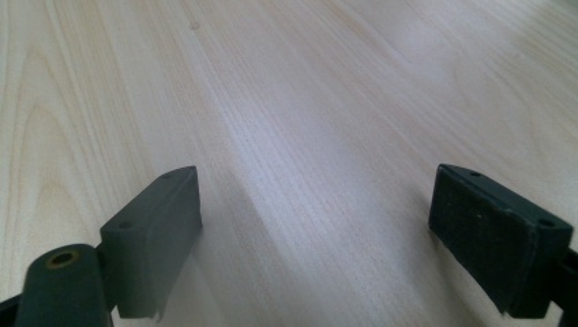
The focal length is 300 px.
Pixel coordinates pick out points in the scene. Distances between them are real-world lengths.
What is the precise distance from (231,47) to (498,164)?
0.423 ft

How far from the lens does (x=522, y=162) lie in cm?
11.3

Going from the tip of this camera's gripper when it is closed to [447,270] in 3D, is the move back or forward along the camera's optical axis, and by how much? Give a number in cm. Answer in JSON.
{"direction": "back", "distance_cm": 1.7}

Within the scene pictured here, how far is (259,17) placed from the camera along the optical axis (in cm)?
15.9

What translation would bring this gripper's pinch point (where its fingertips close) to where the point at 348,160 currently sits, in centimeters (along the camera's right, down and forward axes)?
(1.4, -0.8, 0.3)

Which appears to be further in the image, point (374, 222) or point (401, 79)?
point (401, 79)

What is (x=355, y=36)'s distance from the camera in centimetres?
15.0

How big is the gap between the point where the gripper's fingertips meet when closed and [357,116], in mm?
36

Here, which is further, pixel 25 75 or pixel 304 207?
pixel 25 75

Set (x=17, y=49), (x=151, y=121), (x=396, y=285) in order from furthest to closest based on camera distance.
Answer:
1. (x=17, y=49)
2. (x=151, y=121)
3. (x=396, y=285)

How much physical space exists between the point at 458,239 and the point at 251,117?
0.286 feet

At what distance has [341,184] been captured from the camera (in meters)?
0.111

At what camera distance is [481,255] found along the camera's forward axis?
0.070 m

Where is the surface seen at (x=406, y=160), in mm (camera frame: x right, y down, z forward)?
(46, -1, 115)

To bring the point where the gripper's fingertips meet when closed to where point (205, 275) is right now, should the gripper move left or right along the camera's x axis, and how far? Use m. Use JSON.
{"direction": "left", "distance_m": 0.036}

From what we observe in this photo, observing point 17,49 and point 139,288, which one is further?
point 17,49

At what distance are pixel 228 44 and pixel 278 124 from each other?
0.057m

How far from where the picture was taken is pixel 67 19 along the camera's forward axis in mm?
163

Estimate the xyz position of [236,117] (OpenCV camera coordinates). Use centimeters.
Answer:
(-2.2, -1.9, 12.6)

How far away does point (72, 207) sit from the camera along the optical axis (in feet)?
0.353

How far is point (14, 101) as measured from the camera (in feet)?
0.438

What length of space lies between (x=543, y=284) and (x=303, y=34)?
13.6cm

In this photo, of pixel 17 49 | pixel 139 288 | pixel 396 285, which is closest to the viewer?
pixel 139 288

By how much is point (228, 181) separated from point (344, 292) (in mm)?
56

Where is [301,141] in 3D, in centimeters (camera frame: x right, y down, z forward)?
(0.5, -0.9, 12.0)

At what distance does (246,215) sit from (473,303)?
78 mm

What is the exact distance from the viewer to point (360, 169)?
113mm
